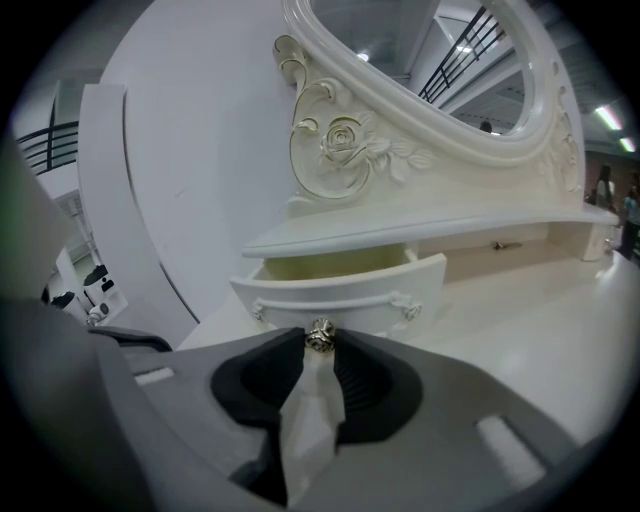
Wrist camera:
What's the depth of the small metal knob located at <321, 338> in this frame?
The depth of the small metal knob located at <321, 338> is 10.1 cm.
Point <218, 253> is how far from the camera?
Point <218, 253> has a depth from the camera of 39.5 cm.
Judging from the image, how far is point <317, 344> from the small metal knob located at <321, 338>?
The direct distance between point <317, 344> and the small metal knob located at <321, 338> works out to 0.6 cm.
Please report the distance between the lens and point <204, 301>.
Point <204, 301> appears at a camera distance of 55.5 cm.
